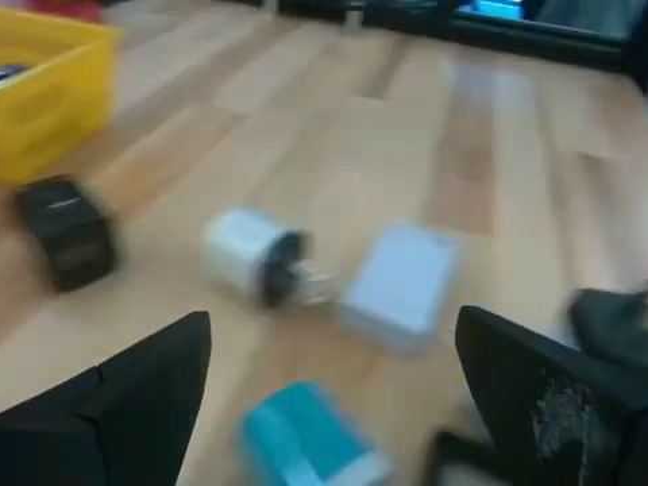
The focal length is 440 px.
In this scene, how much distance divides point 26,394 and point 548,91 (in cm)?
53.9

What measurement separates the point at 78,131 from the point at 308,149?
151mm

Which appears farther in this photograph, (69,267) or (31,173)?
(31,173)

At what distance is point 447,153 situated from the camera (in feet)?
1.116

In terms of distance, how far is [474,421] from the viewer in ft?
0.551

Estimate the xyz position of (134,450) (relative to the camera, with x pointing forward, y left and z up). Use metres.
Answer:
(0.065, 0.029, -0.032)

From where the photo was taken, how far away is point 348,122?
35.7 centimetres

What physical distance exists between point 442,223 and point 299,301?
11.2 centimetres

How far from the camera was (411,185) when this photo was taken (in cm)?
29.5

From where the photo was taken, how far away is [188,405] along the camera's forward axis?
0.086 meters

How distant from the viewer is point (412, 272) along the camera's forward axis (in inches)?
7.99

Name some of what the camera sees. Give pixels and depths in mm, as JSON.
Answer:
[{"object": "pale flat box", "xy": [401, 282], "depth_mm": 196}, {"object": "white round plug", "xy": [250, 253], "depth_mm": 178}, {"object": "light-blue charger", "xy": [304, 432], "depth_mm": 124}]

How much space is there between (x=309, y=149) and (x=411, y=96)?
160 mm

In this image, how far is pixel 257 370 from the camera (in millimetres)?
170

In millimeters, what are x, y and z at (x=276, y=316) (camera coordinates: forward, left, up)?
(193, 21, -33)

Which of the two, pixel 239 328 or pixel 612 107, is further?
pixel 612 107

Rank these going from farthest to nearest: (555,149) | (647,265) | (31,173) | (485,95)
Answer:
(485,95) > (555,149) > (647,265) > (31,173)

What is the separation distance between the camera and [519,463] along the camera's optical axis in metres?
0.084
